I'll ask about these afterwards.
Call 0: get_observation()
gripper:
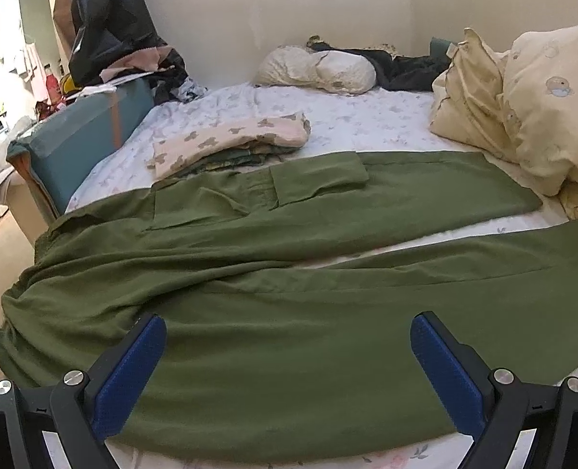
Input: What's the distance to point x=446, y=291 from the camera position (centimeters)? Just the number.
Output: 30.1
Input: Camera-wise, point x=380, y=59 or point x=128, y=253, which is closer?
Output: point x=128, y=253
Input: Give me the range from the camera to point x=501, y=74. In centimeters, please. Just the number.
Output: 46.5
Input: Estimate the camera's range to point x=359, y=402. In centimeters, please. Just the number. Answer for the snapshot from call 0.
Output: 22.3
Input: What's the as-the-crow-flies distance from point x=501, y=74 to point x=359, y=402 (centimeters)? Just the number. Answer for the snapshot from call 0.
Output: 69.9
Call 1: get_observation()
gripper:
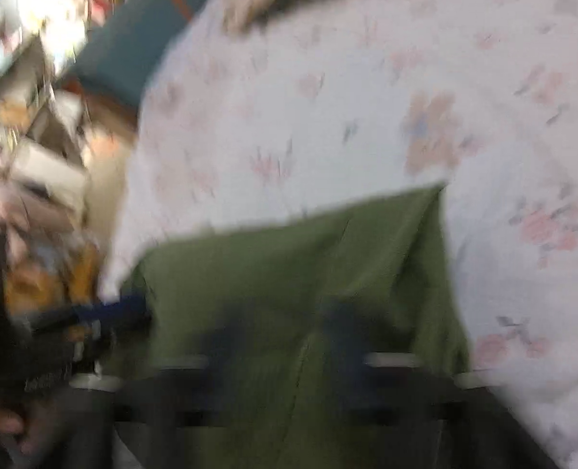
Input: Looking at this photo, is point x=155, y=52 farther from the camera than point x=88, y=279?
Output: No.
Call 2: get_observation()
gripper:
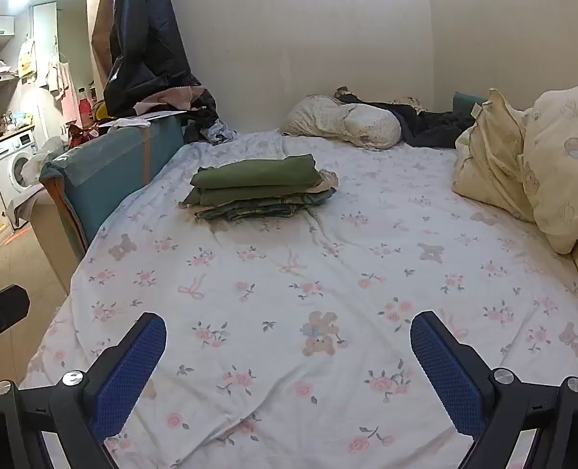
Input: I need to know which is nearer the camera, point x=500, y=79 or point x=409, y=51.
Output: point x=500, y=79
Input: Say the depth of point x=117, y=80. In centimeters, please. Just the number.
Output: 88.1
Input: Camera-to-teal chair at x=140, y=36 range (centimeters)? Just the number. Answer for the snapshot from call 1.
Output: 47.7
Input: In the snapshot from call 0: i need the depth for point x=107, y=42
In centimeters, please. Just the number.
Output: 86.9
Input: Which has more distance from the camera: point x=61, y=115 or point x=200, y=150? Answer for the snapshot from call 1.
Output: point x=61, y=115
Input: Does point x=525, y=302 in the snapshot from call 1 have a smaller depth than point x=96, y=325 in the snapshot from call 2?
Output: Yes.
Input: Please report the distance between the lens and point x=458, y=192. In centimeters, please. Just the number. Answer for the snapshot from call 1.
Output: 16.4
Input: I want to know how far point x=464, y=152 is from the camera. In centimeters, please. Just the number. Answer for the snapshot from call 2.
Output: 74.5
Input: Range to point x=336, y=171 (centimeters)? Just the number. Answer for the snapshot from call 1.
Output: 22.5
